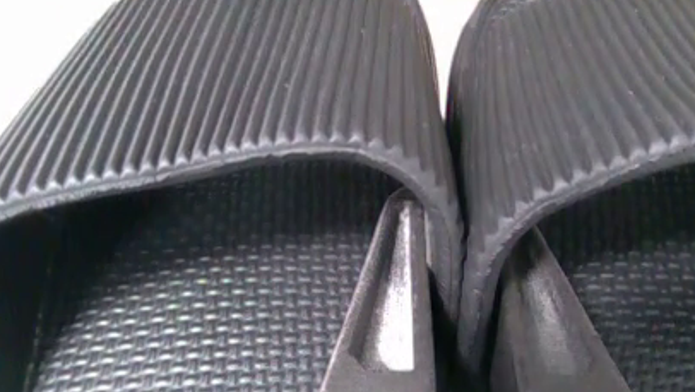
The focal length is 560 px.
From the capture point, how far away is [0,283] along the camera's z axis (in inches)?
4.13

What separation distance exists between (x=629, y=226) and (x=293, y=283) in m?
0.071

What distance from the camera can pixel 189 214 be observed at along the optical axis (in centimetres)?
12.7

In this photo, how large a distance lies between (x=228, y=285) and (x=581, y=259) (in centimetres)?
7.3

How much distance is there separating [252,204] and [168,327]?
32 millimetres

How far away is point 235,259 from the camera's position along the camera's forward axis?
0.398ft

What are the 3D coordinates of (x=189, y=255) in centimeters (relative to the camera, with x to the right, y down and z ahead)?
(-3.3, 1.3, 12.3)

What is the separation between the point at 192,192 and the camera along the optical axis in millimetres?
129

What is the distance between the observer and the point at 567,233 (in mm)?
115

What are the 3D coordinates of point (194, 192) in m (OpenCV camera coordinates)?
(-0.033, -0.001, 0.129)

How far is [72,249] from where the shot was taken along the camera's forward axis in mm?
119

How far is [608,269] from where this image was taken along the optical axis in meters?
0.108

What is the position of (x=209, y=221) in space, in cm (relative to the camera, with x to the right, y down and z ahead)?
(-3.0, 0.6, 12.7)

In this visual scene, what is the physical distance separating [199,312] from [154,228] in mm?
24

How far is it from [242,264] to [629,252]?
0.264 ft

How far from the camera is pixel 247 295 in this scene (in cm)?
11.4

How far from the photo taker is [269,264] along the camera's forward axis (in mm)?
119
